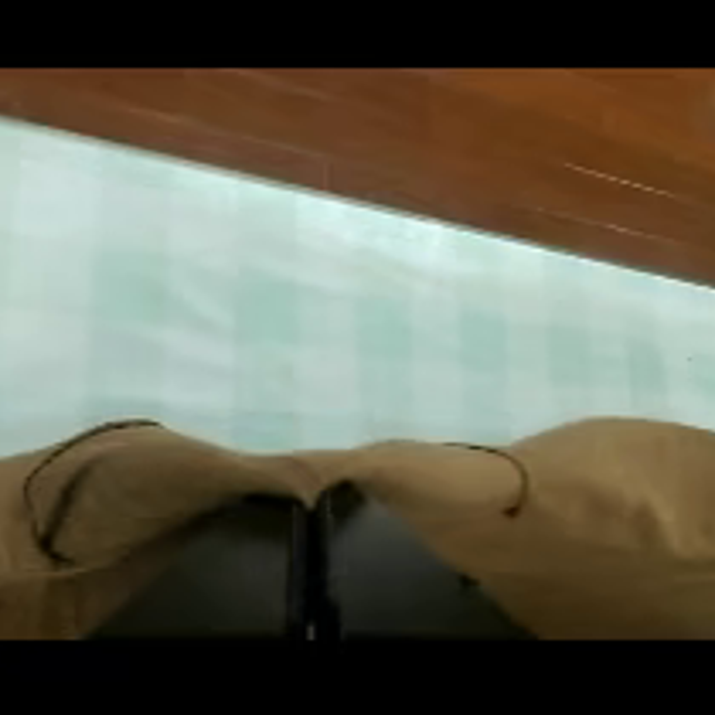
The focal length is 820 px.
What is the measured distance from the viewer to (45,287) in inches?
14.09

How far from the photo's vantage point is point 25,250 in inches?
14.05

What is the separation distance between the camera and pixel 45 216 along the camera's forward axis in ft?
1.199

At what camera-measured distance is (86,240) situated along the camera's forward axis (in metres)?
0.374

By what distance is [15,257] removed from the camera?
1.160ft

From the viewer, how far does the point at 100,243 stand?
377mm
